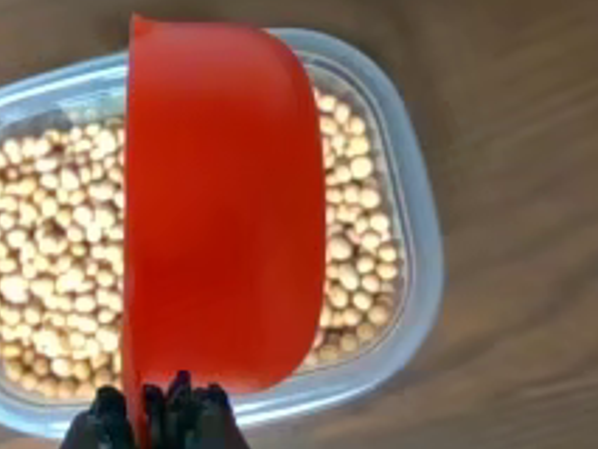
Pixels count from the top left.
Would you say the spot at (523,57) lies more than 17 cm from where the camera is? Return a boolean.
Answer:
true
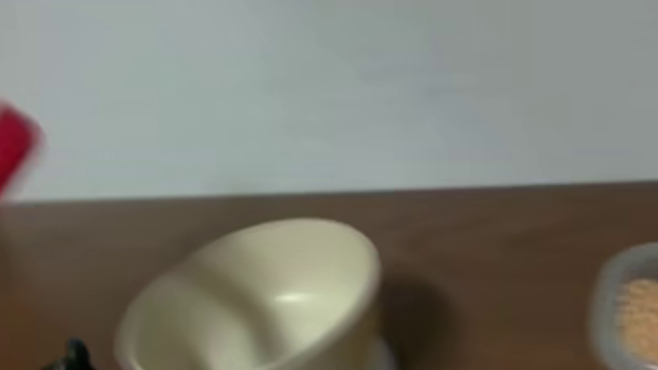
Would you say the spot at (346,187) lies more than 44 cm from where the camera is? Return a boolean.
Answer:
true
